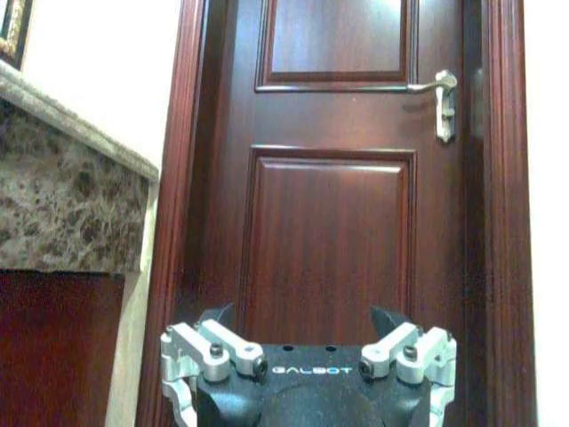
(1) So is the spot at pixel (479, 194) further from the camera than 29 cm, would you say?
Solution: Yes
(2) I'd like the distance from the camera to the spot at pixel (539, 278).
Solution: 57.1 cm
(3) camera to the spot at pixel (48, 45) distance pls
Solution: 80.6 cm
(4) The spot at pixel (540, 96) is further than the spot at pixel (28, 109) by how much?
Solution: 21.1 cm
